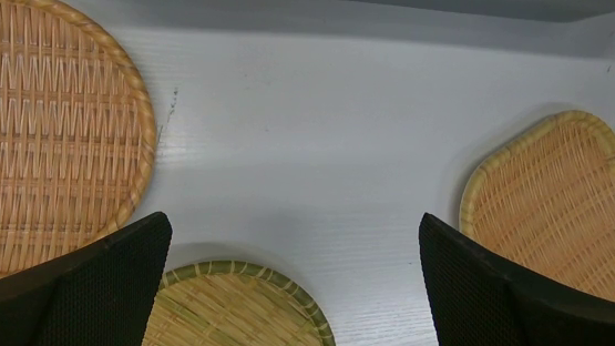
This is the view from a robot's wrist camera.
If each half of the frame held a separate inventory, which half's inventory, left or right, would be missing the larger orange round wicker tray at (57,135)?
(a) left
(b) right

b

To approach the larger orange round wicker tray at (57,135), should a gripper at the image's centre head right or left in the picture?
(a) left
(b) right

a

